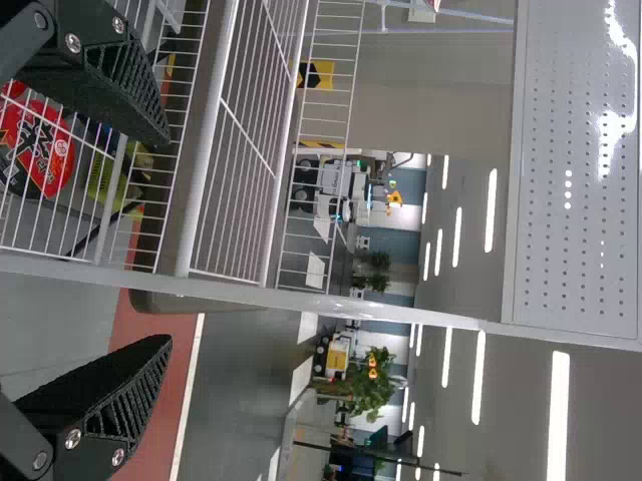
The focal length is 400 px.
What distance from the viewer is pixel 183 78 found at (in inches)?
26.49

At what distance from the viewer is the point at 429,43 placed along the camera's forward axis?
1720 mm

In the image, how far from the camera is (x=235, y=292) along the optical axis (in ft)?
1.07

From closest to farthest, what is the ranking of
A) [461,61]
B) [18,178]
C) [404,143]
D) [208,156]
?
[208,156]
[18,178]
[461,61]
[404,143]

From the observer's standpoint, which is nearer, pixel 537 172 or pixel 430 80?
pixel 537 172

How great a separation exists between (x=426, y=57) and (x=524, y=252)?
4.655 ft

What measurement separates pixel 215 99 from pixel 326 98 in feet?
5.38

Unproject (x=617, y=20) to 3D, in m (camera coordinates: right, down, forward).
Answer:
(0.446, -0.334, 0.600)

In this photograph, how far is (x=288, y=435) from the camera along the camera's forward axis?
5.77m

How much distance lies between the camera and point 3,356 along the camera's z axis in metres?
1.29

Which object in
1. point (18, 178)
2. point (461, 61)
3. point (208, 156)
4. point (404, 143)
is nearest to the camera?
point (208, 156)

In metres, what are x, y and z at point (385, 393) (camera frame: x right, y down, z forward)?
(1.288, 3.336, 8.439)

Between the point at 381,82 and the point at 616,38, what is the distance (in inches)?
47.27

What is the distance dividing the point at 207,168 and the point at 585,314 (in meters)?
0.52

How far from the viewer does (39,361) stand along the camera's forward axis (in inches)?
56.03

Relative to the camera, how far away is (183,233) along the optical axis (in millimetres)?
342

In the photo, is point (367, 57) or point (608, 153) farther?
point (367, 57)

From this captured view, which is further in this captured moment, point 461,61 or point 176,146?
point 461,61

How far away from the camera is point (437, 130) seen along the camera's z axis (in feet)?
6.90

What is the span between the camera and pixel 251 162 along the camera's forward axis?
50.6cm

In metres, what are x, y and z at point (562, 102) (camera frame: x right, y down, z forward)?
(0.354, -0.203, 0.586)

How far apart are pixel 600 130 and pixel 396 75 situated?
127.1 cm

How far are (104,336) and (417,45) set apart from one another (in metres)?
1.89
